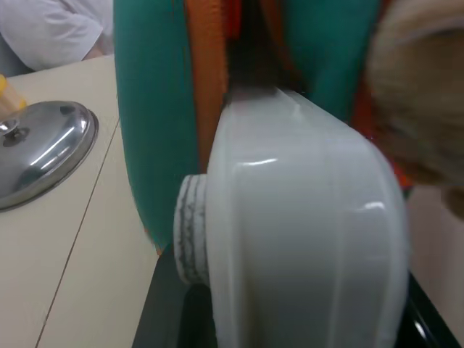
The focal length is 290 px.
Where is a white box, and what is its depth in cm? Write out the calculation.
Position in the image: (304, 218)
Edges: (176, 218), (405, 218)
Apparent size = 405 − 176 = 229 px
Physical size ≈ 4.9 cm
Depth = focal length × physical size / apparent size = 290 × 4.9 / 229 = 6.2 cm
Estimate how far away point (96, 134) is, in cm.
47.1
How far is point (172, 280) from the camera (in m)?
0.067
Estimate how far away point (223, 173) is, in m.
0.063
